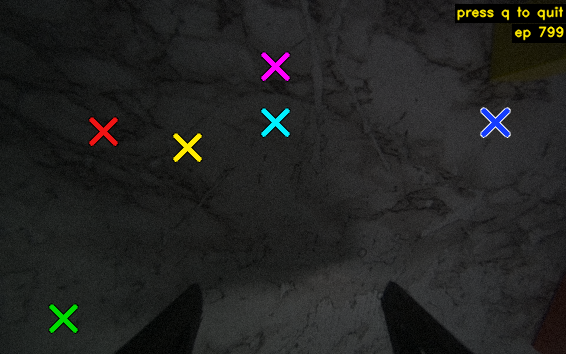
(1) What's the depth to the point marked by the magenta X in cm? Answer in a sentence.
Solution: From the lens, the point marked by the magenta X is about 8.8 cm away.
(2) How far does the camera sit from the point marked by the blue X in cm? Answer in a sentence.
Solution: The camera is separated from the point marked by the blue X by 11.6 cm.
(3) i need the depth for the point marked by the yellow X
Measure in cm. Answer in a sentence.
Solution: The estimated depth of the point marked by the yellow X from the camera is 8.7 cm.
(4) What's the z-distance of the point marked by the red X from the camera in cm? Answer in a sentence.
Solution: The depth of the point marked by the red X is 8.0 cm.
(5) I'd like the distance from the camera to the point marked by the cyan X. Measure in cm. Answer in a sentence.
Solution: The camera depth at the point marked by the cyan X is 9.2 cm.
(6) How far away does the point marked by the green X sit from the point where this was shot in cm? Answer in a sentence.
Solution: The camera is separated from the point marked by the green X by 8.8 cm.
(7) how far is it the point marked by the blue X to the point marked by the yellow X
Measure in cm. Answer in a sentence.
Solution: The distance from the point marked by the blue X to the point marked by the yellow X is 16.9 cm.
